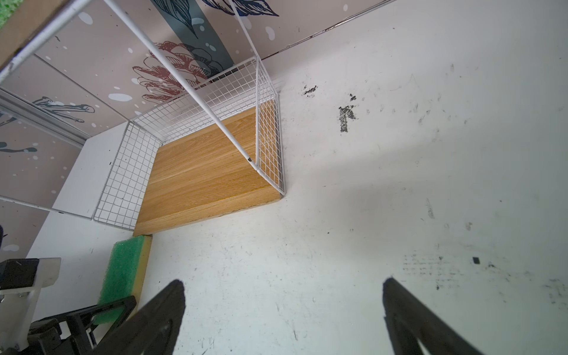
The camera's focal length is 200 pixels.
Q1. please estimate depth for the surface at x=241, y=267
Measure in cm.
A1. 27 cm

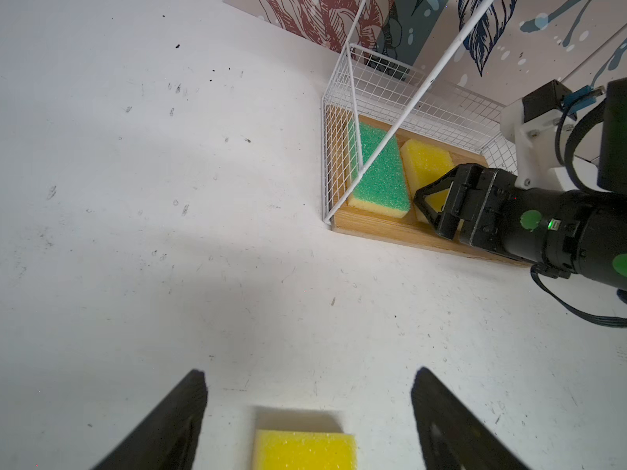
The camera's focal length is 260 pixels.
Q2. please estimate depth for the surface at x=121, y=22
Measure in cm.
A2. 32 cm

